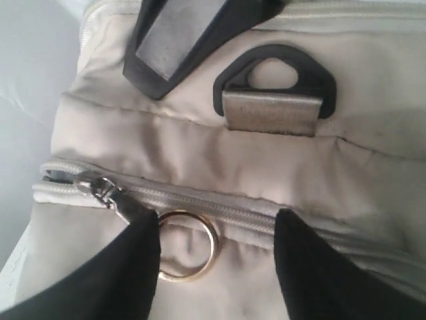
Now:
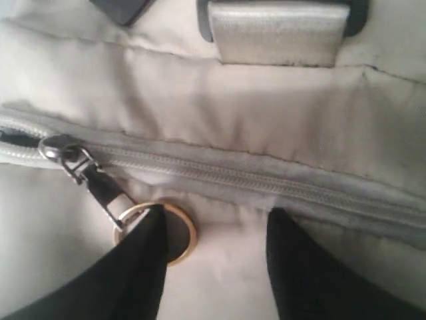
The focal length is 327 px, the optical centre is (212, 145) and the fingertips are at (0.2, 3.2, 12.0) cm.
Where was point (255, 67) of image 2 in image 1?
[254, 133]
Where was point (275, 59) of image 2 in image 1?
[269, 128]
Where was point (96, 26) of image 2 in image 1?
[133, 99]
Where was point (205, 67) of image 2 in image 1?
[215, 131]
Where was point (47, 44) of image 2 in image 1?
[94, 111]
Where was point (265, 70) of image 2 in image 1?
[262, 136]
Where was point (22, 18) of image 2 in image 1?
[78, 92]
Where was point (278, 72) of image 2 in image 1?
[271, 137]
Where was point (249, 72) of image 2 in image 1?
[249, 136]
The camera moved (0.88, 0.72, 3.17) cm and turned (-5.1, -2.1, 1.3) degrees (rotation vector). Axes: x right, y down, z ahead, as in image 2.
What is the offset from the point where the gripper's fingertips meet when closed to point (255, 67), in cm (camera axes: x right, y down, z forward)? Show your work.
Same point in image 1: (254, 133)
Lens distortion: small
With the camera's turn undone = (254, 133) rotated by (5.1, 2.1, -1.3) degrees = (266, 102)
Shift in y = 102 − 67 = 35 px
Pixels from centre = 102 − 145 = -43 px
Depth = (focal length × move down − pixels from centre × move ahead) ÷ shift = (327 × 0.72 − (-43) × 3.17) ÷ 35 = (235.44 − (-136.31)) ÷ 35 = 371.75 ÷ 35 = 10.6 cm
Right of the camera = (x − centre x) × depth ÷ focal length = (255 − 212) × 10.6 ÷ 327 = 1.4 cm
Down from the camera = (y − centre y) × depth ÷ focal length = (67 − 145) × 10.6 ÷ 327 = -2.5 cm
Offset = (right, down, depth) − fingertips = (1.4, -2.5, 10.6) − (0.2, 3.2, 12.0) = (1.2, -5.7, -1.4) cm
Would the fingertips close on that exact spot? no
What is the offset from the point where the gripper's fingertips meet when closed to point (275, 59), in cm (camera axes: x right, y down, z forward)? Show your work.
Same point in image 1: (269, 128)
Lens distortion: small
With the camera's turn undone = (269, 128) rotated by (5.1, 2.1, -1.3) degrees = (281, 97)
Shift in y = 97 − 59 = 38 px
Pixels from centre = 97 − 145 = -48 px
Depth = (focal length × move down − pixels from centre × move ahead) ÷ shift = (327 × 0.72 − (-48) × 3.17) ÷ 38 = (235.44 − (-152.16)) ÷ 38 = 387.6 ÷ 38 = 10.2 cm
Right of the camera = (x − centre x) × depth ÷ focal length = (275 − 212) × 10.2 ÷ 327 = 2.0 cm
Down from the camera = (y − centre y) × depth ÷ focal length = (59 − 145) × 10.2 ÷ 327 = -2.7 cm
Offset = (right, down, depth) − fingertips = (2.0, -2.7, 10.2) − (0.2, 3.2, 12.0) = (1.8, -5.9, -1.8) cm
Would the fingertips close on that exact spot? no
